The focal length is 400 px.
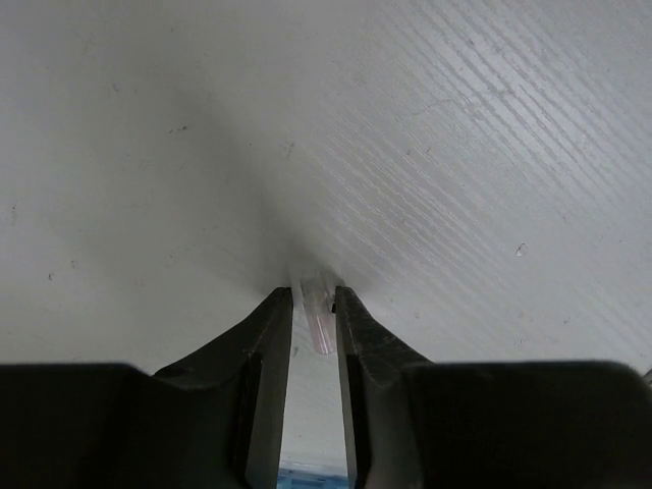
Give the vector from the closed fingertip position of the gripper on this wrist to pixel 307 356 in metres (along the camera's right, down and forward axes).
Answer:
(-0.003, 0.026, 0.011)

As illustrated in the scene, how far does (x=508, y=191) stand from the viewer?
131mm

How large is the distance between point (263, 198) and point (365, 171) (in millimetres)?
35

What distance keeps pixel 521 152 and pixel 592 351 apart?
90 millimetres

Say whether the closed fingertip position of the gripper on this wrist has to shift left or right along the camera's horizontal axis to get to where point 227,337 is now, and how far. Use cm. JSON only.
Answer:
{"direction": "left", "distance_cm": 1.8}

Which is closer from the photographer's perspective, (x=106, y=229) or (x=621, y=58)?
(x=621, y=58)

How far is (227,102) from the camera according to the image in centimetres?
12.1

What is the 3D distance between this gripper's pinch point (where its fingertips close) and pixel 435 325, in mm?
49

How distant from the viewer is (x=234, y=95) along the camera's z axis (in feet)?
0.396

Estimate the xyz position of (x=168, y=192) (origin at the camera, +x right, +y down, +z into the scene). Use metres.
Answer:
(-0.054, -0.020, 0.134)

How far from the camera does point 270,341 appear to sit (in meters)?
0.092

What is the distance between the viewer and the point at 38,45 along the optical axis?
0.381ft

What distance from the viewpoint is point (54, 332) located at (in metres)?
0.159

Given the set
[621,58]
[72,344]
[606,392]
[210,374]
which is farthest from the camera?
[72,344]

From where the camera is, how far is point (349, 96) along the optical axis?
0.394 feet

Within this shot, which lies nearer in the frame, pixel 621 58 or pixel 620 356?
pixel 621 58

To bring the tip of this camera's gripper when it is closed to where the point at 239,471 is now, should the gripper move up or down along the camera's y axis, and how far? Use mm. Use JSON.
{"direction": "down", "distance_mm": 23}

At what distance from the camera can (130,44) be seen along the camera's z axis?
0.115 m

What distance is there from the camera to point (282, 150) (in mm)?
127

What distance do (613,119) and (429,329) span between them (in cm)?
9.2

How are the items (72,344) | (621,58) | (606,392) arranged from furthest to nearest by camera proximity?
(72,344) > (621,58) > (606,392)

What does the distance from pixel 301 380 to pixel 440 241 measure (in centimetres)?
8.1

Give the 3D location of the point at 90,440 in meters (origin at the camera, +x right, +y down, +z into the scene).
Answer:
(-0.019, 0.015, 0.031)

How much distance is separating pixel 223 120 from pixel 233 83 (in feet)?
0.038

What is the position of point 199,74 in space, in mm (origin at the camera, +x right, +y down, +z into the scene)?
(-39, -53, 119)

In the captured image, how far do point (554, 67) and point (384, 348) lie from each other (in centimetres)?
9.7
